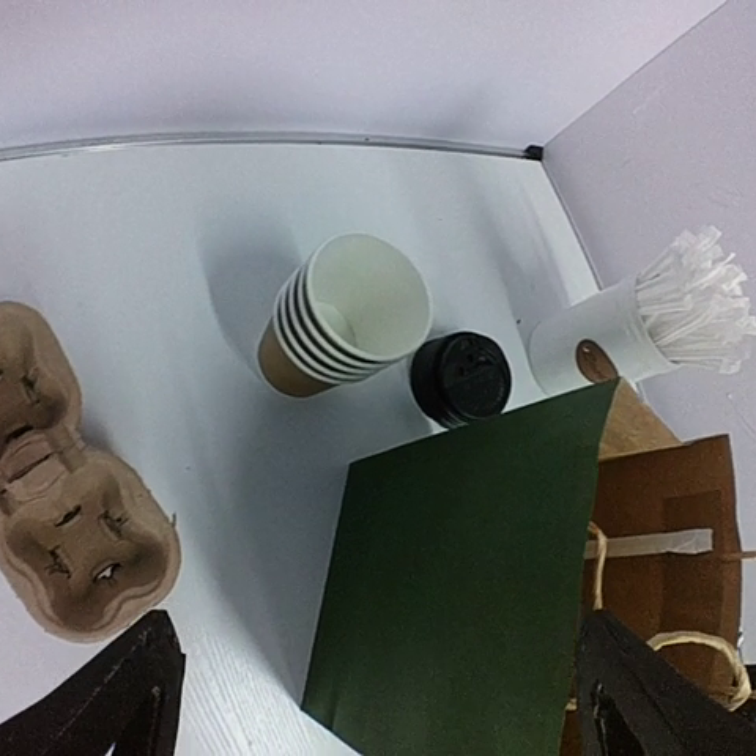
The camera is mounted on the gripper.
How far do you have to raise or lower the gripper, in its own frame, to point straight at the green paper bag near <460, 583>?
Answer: down 10.7 centimetres
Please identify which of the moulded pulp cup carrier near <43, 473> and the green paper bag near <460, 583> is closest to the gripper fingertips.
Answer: the green paper bag
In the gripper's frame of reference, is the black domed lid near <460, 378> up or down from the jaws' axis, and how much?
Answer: down 12.2 centimetres
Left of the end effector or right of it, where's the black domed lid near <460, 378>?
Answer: right
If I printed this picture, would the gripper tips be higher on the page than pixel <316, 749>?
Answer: yes
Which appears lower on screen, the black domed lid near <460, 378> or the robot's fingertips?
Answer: the robot's fingertips
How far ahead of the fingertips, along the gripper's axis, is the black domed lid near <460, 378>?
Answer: about 36.2 centimetres
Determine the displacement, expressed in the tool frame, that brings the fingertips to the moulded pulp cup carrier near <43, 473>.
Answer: left 19.7 centimetres, then down 8.0 centimetres, then forward 15.1 centimetres
